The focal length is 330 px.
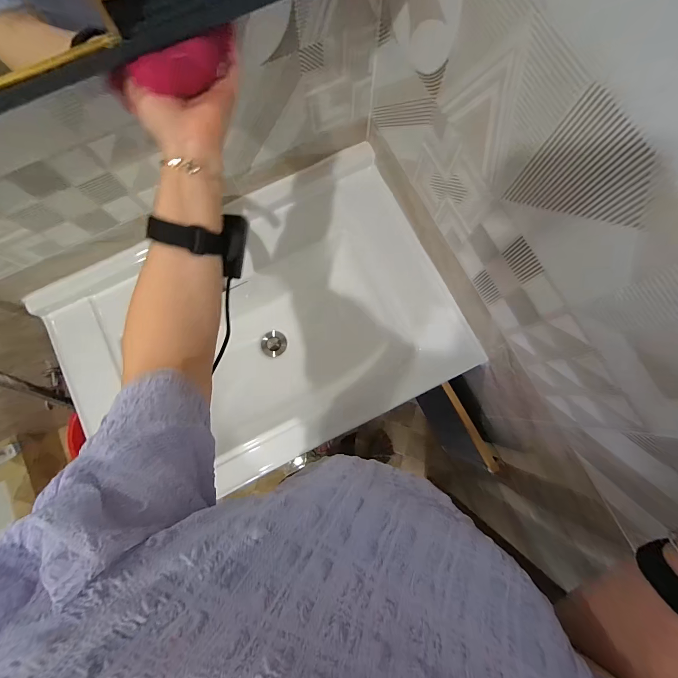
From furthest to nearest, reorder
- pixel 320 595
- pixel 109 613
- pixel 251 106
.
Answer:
pixel 251 106, pixel 320 595, pixel 109 613

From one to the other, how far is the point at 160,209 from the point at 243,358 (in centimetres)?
48.4

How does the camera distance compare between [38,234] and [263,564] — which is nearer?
[263,564]

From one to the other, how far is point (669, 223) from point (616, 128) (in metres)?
0.080

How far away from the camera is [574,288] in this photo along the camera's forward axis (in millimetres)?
343

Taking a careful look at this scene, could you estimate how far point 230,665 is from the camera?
14.3cm

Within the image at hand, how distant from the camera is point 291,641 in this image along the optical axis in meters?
0.158

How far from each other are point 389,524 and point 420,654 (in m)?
0.074

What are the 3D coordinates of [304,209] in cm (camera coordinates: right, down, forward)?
(-6.8, -25.9, 65.3)

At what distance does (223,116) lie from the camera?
332mm

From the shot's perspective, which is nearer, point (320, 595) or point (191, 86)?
point (320, 595)

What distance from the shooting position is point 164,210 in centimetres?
30.3

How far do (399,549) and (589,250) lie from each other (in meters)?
0.314

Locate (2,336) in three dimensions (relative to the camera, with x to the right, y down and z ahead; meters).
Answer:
(-0.778, -0.006, 0.756)

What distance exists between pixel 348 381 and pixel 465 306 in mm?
261

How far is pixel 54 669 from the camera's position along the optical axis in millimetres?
132

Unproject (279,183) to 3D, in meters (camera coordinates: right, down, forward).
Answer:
(-0.114, -0.299, 0.629)

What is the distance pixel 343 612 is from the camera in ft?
0.590

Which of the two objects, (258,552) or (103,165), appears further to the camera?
(103,165)

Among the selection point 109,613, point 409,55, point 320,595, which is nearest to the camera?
point 109,613

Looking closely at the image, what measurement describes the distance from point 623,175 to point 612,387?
0.222 metres

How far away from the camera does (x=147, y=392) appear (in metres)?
0.265

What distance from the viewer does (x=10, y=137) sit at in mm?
359
